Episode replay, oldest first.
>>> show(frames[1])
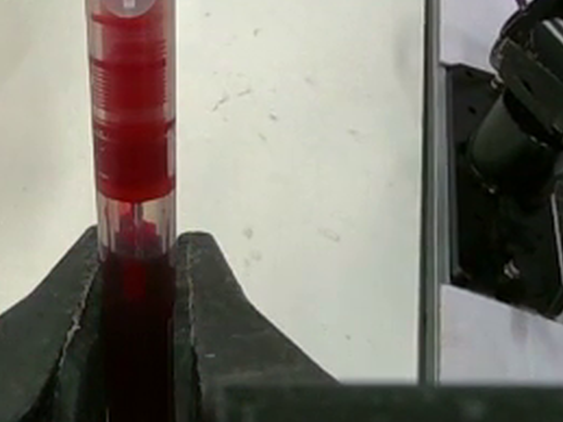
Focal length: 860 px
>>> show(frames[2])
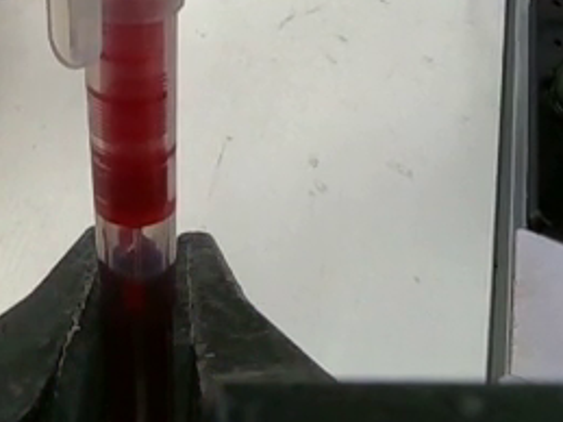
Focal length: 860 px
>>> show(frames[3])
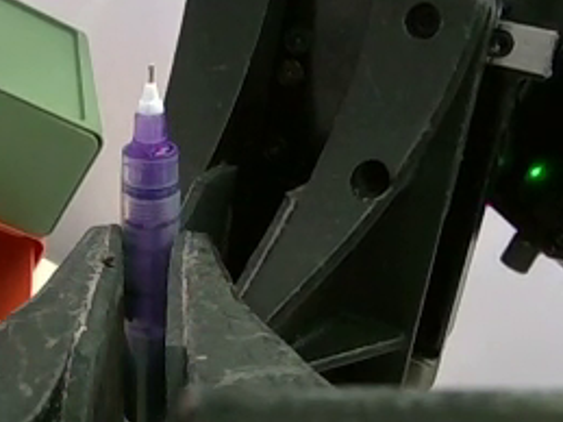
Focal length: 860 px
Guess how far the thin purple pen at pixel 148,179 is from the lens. about 13.6 centimeters
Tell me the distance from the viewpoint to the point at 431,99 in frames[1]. about 62.9 centimeters
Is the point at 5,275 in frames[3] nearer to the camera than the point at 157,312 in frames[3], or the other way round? the point at 157,312 in frames[3]
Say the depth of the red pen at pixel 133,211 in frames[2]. about 9.9 centimeters
